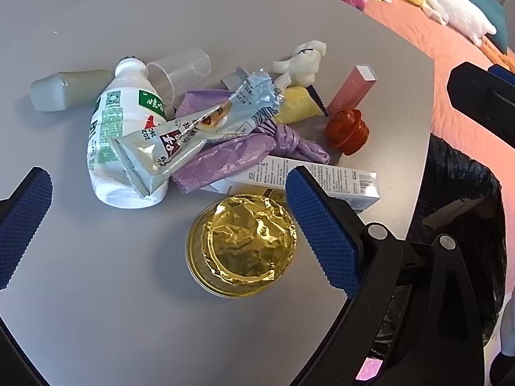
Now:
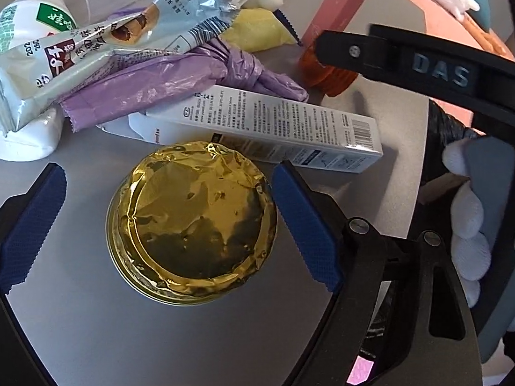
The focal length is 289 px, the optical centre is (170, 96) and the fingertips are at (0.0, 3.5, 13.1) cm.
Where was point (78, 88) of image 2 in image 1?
[184, 163]
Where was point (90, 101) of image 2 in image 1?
[193, 173]
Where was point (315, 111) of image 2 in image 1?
[334, 170]
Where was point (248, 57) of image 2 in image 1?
[289, 131]
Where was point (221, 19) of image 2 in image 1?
[272, 108]
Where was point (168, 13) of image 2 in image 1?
[237, 105]
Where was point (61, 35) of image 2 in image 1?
[168, 124]
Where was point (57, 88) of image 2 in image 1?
[174, 166]
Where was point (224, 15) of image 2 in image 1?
[275, 106]
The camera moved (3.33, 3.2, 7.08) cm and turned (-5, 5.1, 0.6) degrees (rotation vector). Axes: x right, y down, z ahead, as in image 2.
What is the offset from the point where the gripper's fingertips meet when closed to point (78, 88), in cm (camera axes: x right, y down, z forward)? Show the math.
Same point in image 1: (184, 163)
Lens distortion: small
With the camera's turn undone = (184, 163) rotated by (5, -5.1, -0.6) degrees = (159, 137)
Parallax in x = 159 − 78 = 81 px
Pixels from centre = 159 − 170 = -11 px
Depth = (focal length × move right − pixels from centre × move ahead) / parallax = (289 × 3.33 − (-11) × 7.08) / 81 = (962.37 − (-77.88)) / 81 = 1040.25 / 81 = 12.8 cm
Right of the camera = (x − centre x) × depth / focal length = (78 − 170) × 12.8 / 289 = -4.1 cm
Down from the camera = (y − centre y) × depth / focal length = (88 − 96) × 12.8 / 289 = -0.4 cm
Offset = (right, down, depth) − fingertips = (-4.1, -0.4, 12.8) − (0.0, 3.5, 13.1) = (-4.1, -3.9, -0.3) cm
Is that point where the fingertips would close? no
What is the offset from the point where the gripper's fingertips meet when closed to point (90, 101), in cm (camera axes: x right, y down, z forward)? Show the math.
Same point in image 1: (193, 173)
Lens distortion: small
With the camera's turn undone = (193, 173) rotated by (5, -5.1, -0.6) degrees = (168, 146)
Parallax in x = 168 − 90 = 78 px
Pixels from centre = 168 − 170 = -2 px
Depth = (focal length × move right − pixels from centre × move ahead) / parallax = (289 × 3.33 − (-2) × 7.08) / 78 = (962.37 − (-14.16)) / 78 = 976.53 / 78 = 12.5 cm
Right of the camera = (x − centre x) × depth / focal length = (90 − 170) × 12.5 / 289 = -3.5 cm
Down from the camera = (y − centre y) × depth / focal length = (101 − 96) × 12.5 / 289 = 0.2 cm
Offset = (right, down, depth) − fingertips = (-3.5, 0.2, 12.5) − (0.0, 3.5, 13.1) = (-3.5, -3.3, -0.6) cm
Is that point where the fingertips would close? no
